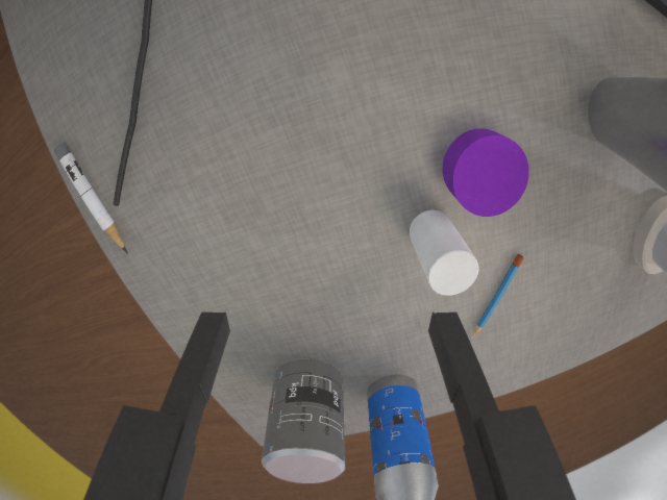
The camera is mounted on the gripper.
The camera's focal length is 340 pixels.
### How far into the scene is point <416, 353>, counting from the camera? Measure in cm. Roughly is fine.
34 cm

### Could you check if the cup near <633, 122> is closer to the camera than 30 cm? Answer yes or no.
yes

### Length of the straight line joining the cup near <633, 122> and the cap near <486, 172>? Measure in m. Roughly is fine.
0.12 m

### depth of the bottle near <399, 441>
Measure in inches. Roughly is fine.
11 in

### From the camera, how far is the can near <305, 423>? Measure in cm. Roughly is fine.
27 cm

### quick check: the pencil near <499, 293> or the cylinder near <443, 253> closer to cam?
the cylinder

